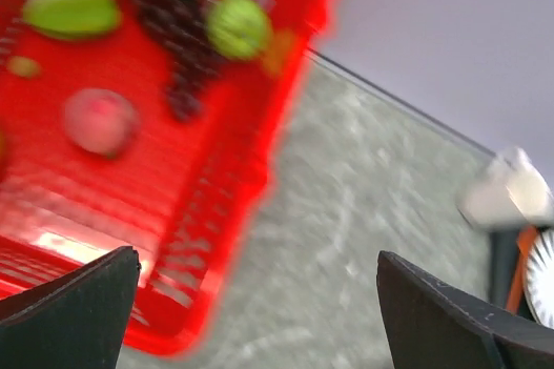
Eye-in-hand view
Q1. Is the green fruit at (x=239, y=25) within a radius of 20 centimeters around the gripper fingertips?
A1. No

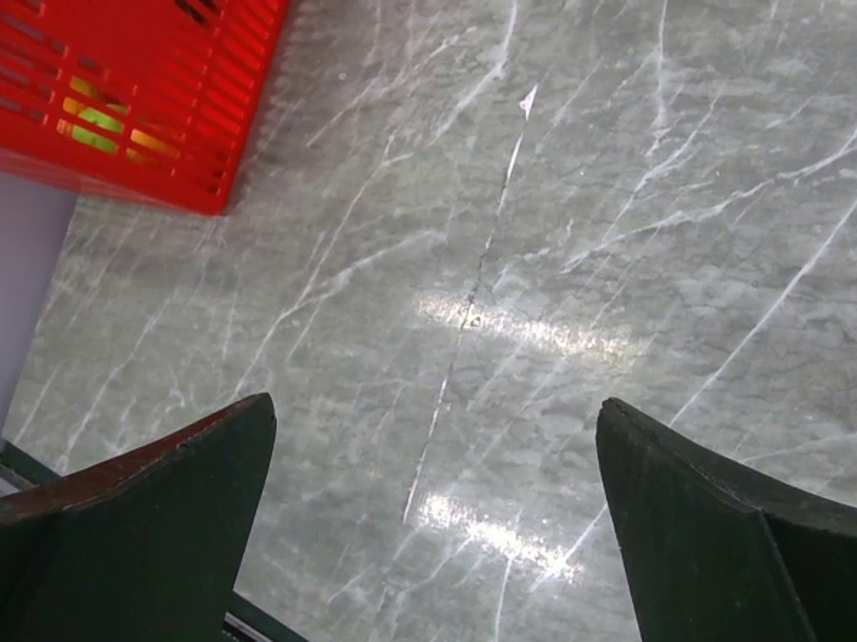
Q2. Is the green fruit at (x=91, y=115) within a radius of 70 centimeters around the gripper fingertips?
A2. Yes

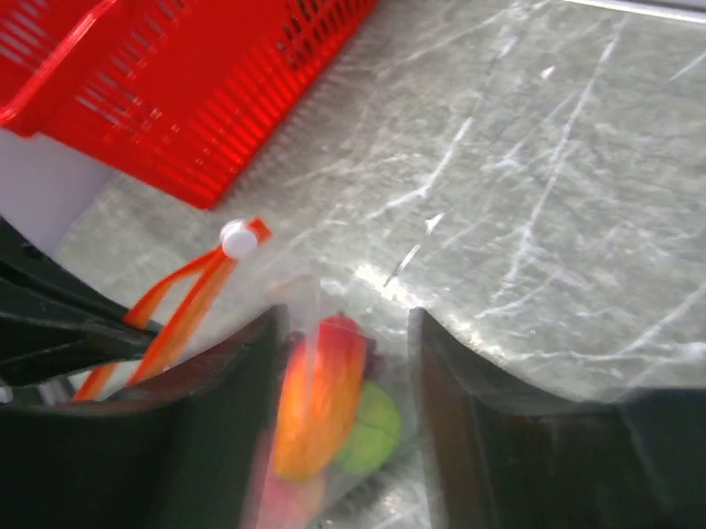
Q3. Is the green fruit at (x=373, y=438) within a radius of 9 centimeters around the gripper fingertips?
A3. No

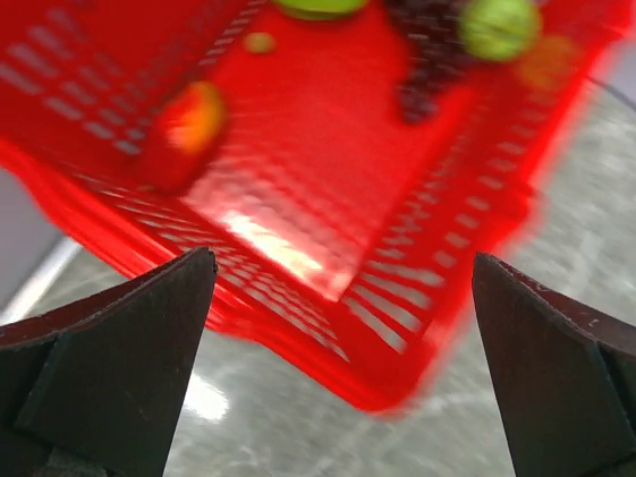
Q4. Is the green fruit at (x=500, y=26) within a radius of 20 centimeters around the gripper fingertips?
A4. No

